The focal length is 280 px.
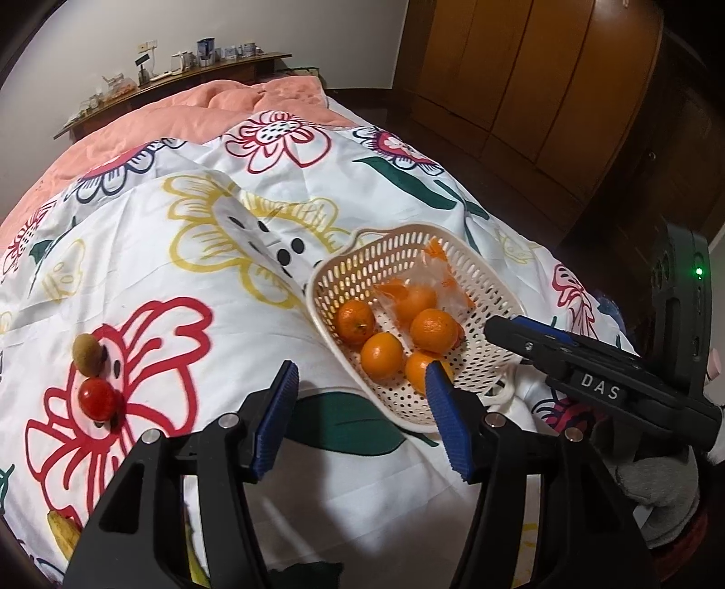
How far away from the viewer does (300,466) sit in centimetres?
9.9

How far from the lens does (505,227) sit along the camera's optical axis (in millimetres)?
437

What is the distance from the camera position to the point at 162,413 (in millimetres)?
107

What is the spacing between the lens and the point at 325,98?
3.007ft

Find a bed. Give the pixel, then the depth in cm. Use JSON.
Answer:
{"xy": [190, 281], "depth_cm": 15.2}

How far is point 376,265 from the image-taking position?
10.43 inches

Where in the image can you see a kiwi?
(89, 354)

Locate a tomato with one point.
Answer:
(96, 399)

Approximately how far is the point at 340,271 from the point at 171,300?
143mm

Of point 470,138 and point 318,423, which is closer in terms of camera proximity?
point 318,423

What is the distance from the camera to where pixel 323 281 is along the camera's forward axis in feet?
0.752

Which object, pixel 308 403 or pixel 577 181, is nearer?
pixel 308 403

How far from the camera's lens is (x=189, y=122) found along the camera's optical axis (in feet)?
1.495

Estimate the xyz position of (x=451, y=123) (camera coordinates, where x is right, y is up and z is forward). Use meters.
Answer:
(0.671, 1.269, 1.673)

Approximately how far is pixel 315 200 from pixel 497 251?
0.240 m

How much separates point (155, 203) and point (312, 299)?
175 millimetres

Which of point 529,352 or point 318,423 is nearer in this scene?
point 318,423

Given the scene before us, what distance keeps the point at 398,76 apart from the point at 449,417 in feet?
11.555

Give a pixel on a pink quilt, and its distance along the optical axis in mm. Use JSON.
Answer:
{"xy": [190, 109], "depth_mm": 479}

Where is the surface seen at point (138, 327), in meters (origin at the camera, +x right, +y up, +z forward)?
(-0.139, -0.019, 0.135)

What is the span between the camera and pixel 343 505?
0.090m

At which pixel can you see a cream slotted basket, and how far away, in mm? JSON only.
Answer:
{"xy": [345, 272], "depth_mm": 247}
